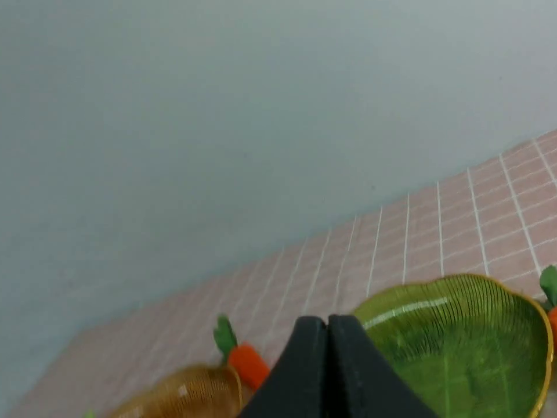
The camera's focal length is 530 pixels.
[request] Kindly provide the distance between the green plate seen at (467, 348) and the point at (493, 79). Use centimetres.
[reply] 33.6
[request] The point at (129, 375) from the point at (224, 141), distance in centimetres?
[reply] 32.2
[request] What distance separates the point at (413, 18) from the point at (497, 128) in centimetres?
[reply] 17.2
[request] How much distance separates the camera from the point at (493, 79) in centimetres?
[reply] 59.8
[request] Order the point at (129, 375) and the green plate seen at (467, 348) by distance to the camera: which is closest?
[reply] green plate seen at (467, 348)
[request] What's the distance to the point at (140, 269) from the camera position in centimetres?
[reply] 80.6
